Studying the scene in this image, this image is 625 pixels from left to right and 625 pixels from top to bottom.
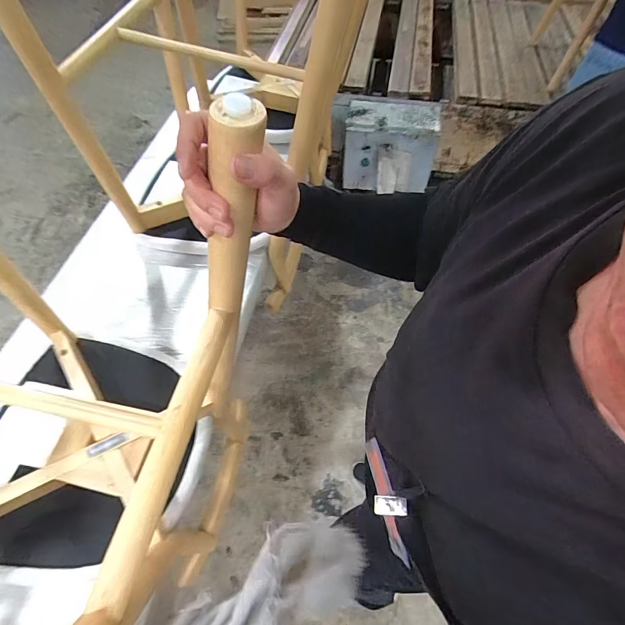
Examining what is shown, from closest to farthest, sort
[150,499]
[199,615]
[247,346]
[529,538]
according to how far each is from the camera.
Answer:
1. [529,538]
2. [150,499]
3. [199,615]
4. [247,346]

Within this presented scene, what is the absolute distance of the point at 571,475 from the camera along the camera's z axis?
17.1 centimetres

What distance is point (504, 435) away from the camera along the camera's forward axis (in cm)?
20.3

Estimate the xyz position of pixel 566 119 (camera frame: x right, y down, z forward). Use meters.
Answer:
(0.155, -0.118, 0.222)

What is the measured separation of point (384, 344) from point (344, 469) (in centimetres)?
54.3

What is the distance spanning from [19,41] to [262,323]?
1.171 metres

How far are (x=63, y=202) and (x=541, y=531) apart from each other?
2.700 meters

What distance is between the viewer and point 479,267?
0.255 metres

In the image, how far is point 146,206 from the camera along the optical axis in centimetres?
90.4

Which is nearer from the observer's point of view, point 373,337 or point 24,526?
point 24,526

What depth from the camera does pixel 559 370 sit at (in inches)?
7.48

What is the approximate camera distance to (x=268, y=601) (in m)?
0.361

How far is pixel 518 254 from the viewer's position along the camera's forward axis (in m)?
0.228

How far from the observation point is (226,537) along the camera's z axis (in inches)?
48.04

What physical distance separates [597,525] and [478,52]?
1.996 metres

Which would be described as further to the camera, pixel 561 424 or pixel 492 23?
pixel 492 23

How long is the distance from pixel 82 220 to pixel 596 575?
2.520 m

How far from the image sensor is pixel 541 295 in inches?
7.95

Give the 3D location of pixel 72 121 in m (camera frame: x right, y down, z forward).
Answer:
(-0.452, -0.360, 0.685)

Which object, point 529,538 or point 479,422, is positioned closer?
point 529,538

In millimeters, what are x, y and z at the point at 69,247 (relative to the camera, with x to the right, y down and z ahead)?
(-1382, -370, 2066)

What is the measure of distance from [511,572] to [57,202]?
8.858 feet

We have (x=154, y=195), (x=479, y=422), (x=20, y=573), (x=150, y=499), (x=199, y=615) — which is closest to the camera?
(x=479, y=422)
